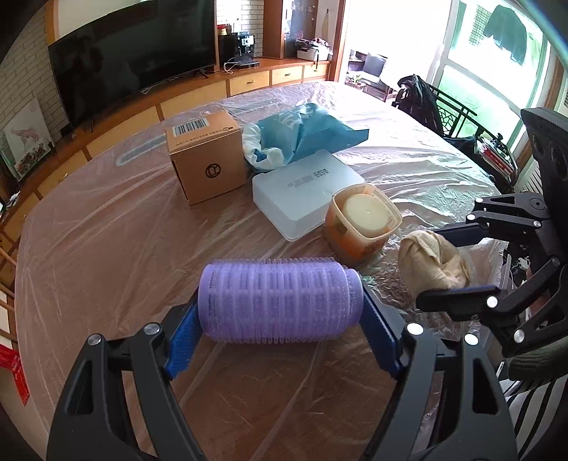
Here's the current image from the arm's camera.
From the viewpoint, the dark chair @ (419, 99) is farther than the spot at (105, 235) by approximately 117.1cm.
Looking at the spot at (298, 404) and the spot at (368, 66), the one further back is the spot at (368, 66).
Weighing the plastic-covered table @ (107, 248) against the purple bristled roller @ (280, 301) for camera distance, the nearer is the purple bristled roller.
